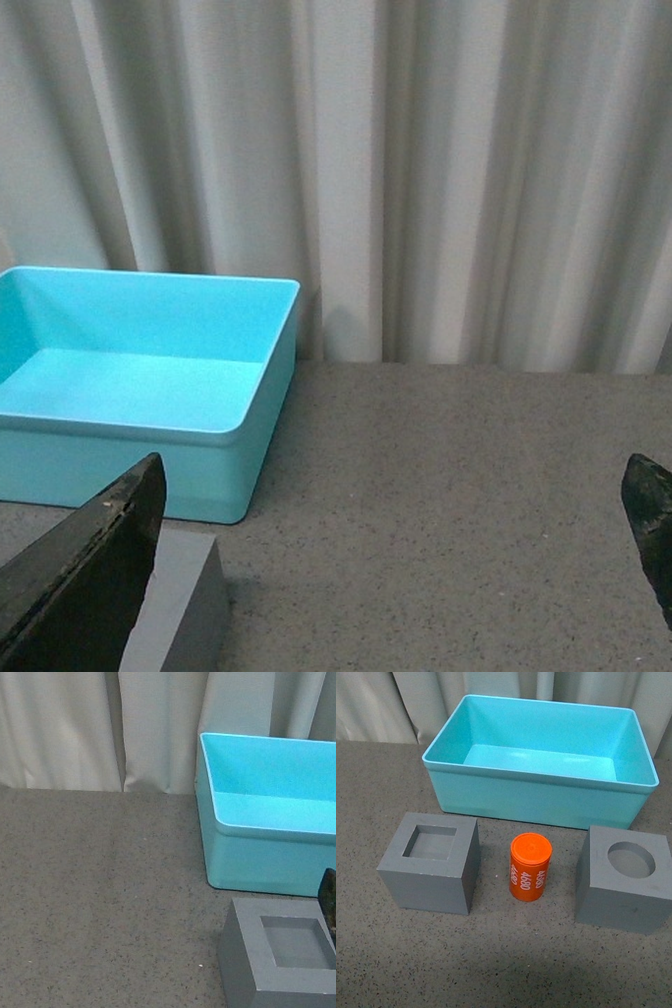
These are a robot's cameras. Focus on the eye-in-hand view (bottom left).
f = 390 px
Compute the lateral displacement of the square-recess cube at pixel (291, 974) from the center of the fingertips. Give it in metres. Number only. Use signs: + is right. +0.124
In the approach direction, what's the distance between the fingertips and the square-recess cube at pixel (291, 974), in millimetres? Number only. 114
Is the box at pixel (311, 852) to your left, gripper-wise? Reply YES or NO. NO
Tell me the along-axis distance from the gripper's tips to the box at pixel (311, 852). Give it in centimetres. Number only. 26.1
